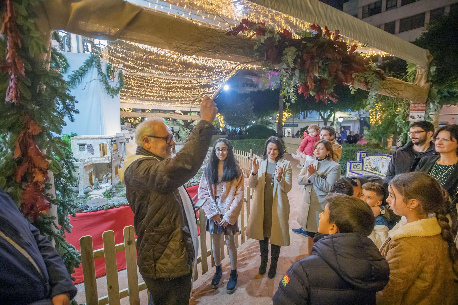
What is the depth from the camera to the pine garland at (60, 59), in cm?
176.9
